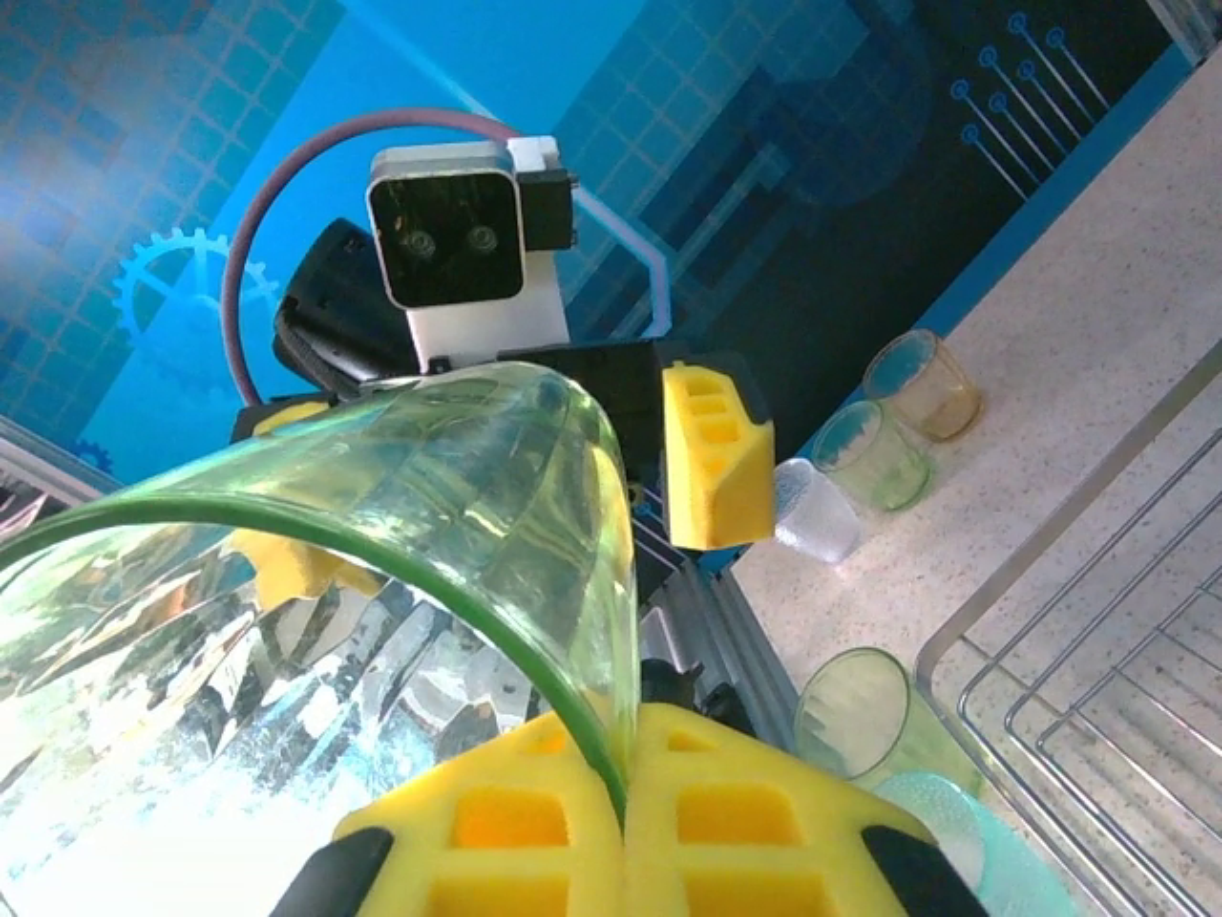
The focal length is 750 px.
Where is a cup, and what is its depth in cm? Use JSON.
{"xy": [913, 377], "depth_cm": 61.1}
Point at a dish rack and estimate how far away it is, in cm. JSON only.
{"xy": [1075, 673], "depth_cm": 43.4}
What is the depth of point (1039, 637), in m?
0.466
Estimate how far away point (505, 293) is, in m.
0.233
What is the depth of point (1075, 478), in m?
0.511
